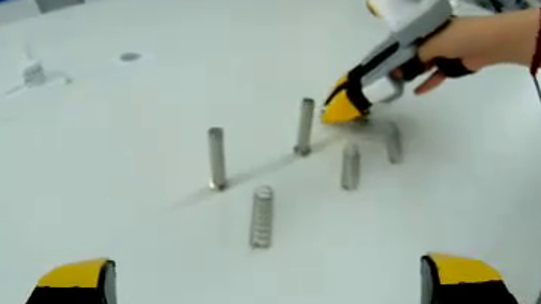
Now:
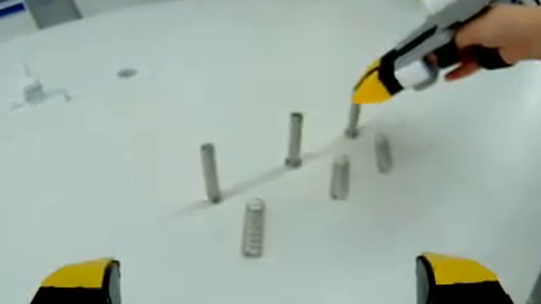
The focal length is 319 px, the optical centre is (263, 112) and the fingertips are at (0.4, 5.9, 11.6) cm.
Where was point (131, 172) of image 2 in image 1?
[133, 158]
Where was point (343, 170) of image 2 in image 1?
[354, 160]
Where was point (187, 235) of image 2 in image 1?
[191, 224]
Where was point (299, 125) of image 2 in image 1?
[311, 111]
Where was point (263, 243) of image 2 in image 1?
[271, 233]
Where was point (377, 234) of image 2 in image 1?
[386, 227]
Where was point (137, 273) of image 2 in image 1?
[138, 264]
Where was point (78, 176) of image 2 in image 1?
[78, 162]
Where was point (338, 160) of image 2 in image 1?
[349, 149]
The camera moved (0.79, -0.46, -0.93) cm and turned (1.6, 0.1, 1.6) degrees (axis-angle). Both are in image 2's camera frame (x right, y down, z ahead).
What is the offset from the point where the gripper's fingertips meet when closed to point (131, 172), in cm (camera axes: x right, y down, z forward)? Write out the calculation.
In image 1: (133, 158)
Lens distortion: too large to triangulate
Depth by eye ≈ 30.6 cm
Right of the camera ≈ -13.6 cm
Down from the camera ≈ 6.2 cm
From the fingertips = (right, down, depth) - fingertips = (-13.6, 6.2, 30.6) - (0.4, 5.9, 11.6) = (-14.0, 0.3, 19.0) cm
Is that point where the fingertips would close? no
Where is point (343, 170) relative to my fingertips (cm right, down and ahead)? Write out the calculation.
In image 1: (354, 160)
Lens distortion: too large to triangulate
Depth by eye ≈ 30.4 cm
Right of the camera ≈ 7.9 cm
Down from the camera ≈ 5.8 cm
From the fingertips = (right, down, depth) - fingertips = (7.9, 5.8, 30.4) - (0.4, 5.9, 11.6) = (7.5, -0.1, 18.8) cm
Is that point where the fingertips would close? no
